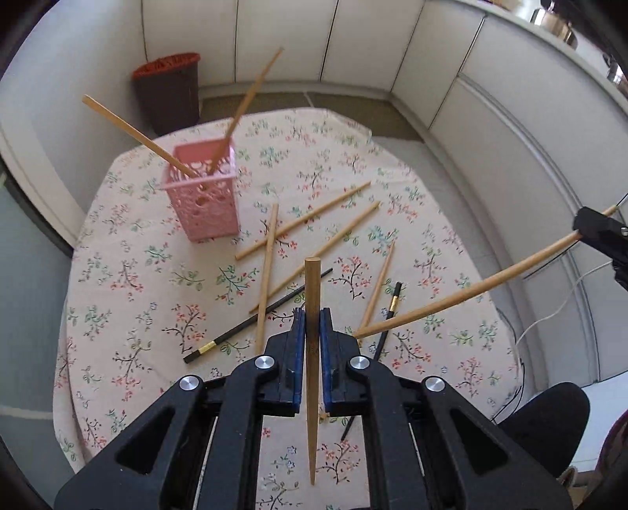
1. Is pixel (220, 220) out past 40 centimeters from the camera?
No.
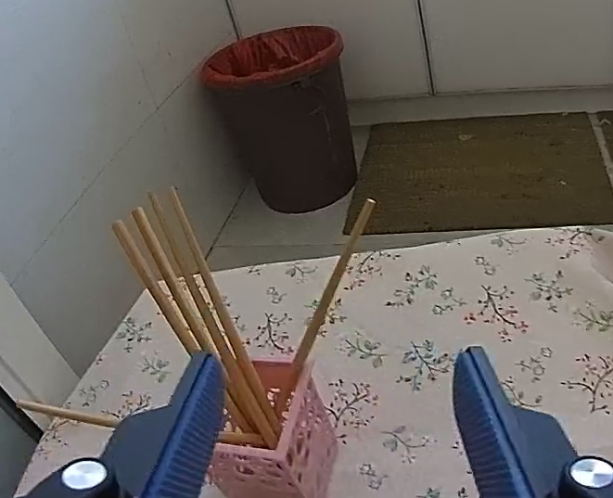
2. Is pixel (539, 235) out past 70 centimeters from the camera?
No.
